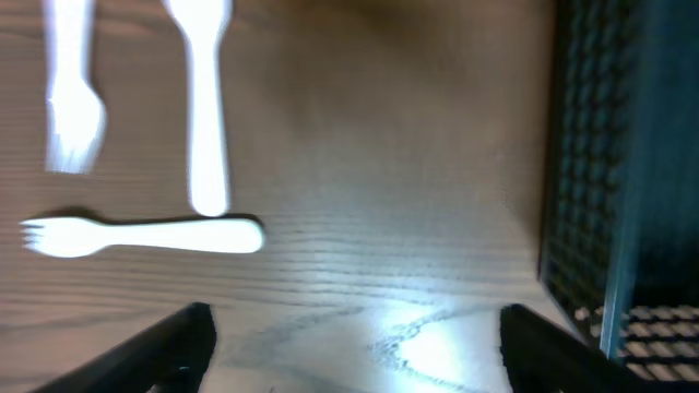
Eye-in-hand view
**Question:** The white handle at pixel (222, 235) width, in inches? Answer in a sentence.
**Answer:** A grasp on the white handle at pixel (222, 235) requires a jaw opening of about 0.7 inches.

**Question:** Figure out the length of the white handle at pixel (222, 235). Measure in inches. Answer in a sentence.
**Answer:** Along its longest axis, the white handle at pixel (222, 235) measures 4.1 inches.

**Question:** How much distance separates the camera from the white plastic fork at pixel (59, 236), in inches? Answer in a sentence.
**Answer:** The camera depth at the white plastic fork at pixel (59, 236) is 9.2 inches.

